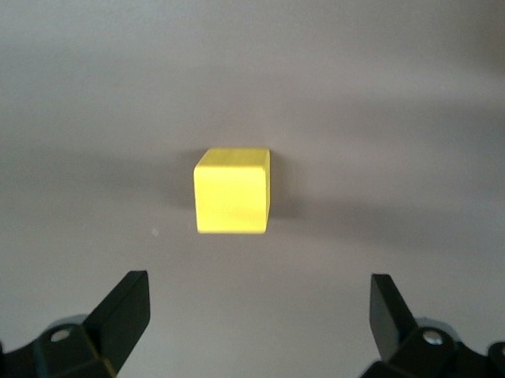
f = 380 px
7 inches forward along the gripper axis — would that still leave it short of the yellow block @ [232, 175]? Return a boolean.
False
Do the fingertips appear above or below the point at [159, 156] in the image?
Below.
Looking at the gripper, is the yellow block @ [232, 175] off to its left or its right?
Left.
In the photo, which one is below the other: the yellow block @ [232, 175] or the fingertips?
The fingertips.
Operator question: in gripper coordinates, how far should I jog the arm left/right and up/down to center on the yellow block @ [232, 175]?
Left by 1.0 inches, up by 1.1 inches.
